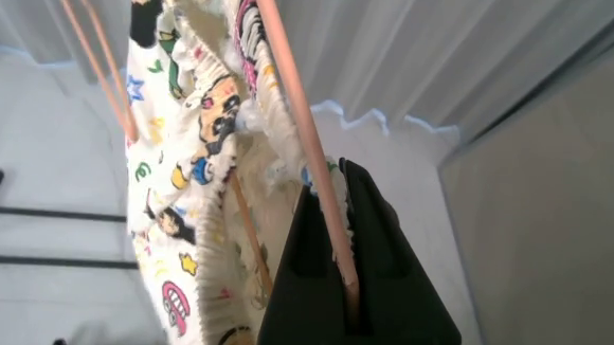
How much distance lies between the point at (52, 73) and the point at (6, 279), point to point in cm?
About 74 centimetres.
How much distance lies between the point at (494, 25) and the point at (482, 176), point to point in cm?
About 53 centimetres.
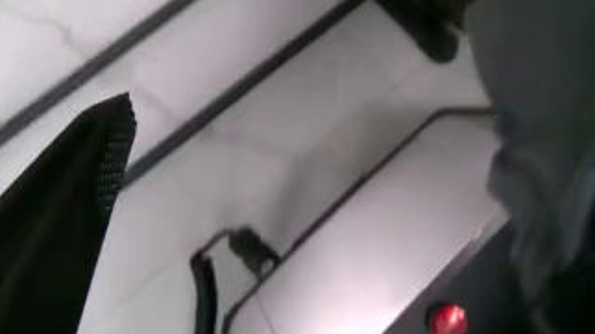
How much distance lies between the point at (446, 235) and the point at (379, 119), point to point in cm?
About 31 centimetres.
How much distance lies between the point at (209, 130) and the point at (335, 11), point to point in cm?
About 22 centimetres.
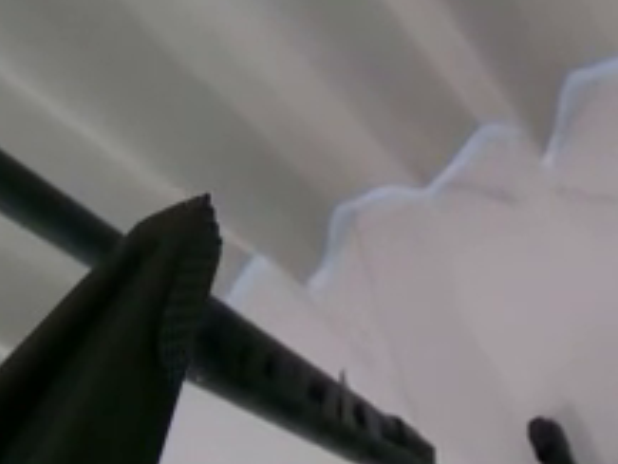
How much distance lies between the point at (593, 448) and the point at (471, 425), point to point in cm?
About 17 centimetres.
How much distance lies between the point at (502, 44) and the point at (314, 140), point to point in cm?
About 30 centimetres.
